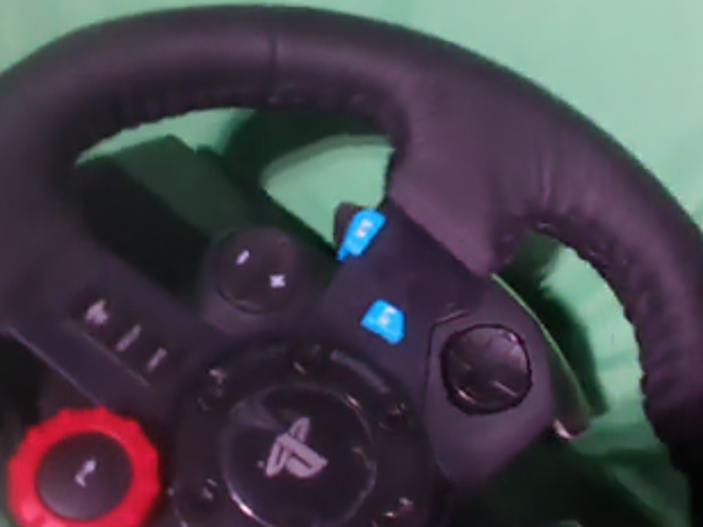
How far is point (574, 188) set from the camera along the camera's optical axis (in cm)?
30.6

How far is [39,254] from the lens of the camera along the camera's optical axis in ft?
0.90

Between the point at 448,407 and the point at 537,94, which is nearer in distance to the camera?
the point at 448,407

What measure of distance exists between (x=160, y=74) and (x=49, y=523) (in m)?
0.13

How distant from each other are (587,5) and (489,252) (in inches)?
4.99

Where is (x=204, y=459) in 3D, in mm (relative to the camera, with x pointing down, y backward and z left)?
(51, -264, 38)

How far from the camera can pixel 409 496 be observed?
272 millimetres

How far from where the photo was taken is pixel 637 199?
305 mm

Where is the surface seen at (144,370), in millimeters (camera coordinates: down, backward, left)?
(28, -274, 55)

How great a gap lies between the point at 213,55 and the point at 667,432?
0.17m

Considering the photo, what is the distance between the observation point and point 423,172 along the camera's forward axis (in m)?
0.31

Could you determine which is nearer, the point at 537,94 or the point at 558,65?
the point at 537,94

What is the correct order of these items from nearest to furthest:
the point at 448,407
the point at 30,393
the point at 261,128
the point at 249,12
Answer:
1. the point at 448,407
2. the point at 249,12
3. the point at 30,393
4. the point at 261,128

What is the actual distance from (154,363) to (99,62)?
0.09 metres

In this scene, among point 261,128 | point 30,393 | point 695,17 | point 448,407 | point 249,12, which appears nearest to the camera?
point 448,407

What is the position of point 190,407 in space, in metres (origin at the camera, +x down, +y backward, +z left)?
(0.038, -0.271, 0.042)

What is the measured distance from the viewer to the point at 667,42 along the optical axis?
37.1cm

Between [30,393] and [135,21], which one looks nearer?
[135,21]

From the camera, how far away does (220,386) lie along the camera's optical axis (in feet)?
0.90

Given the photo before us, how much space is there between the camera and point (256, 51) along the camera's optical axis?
304 mm

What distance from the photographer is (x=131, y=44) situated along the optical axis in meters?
0.29

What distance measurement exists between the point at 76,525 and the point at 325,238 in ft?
0.68

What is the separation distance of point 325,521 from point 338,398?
0.111ft
